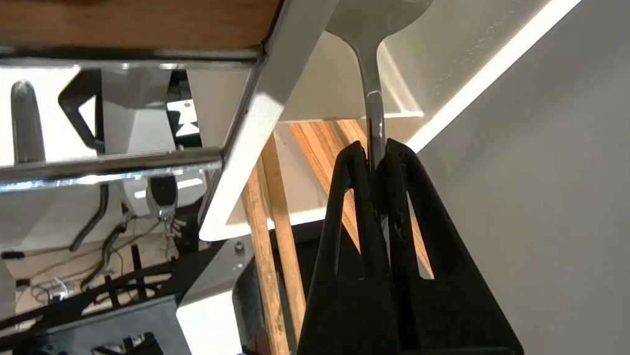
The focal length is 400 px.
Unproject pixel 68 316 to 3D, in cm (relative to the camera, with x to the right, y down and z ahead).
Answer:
(-21.2, 11.9, 35.4)

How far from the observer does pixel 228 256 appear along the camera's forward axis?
1.300ft

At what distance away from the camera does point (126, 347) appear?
39.8 cm

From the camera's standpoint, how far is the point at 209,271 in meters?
0.384

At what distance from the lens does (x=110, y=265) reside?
4.747 ft

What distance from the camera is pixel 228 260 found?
39.3 centimetres

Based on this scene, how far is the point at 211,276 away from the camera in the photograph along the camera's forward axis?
15.03 inches

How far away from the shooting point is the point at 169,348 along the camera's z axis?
16.12 inches

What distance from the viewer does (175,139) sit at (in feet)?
2.299

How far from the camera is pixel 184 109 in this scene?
65.0 centimetres

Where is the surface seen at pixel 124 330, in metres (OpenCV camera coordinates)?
(-0.173, 0.139, 0.372)
